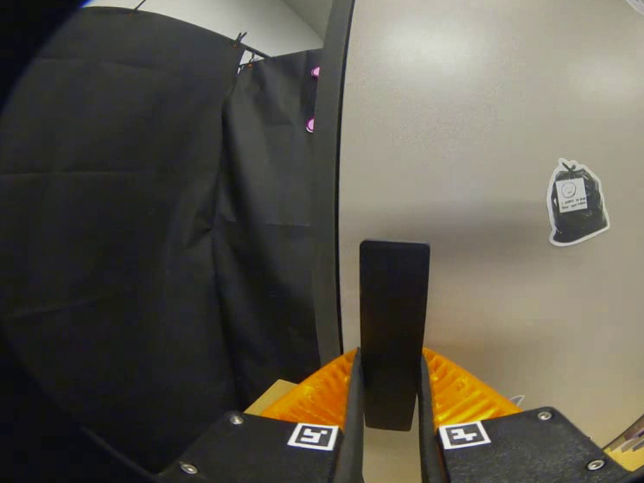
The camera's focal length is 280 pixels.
From the look of it, pixel (249, 117) is 95.2 cm from the camera.
The estimated depth of pixel (239, 358) from the camera is 94.3 cm.
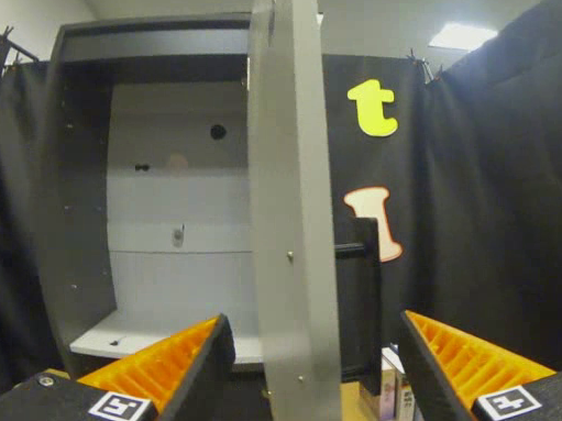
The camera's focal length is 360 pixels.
From the look of it, pixel (359, 159) is 113.3 cm from the camera.
The estimated depth of pixel (195, 144) from the camera is 74.2 cm.
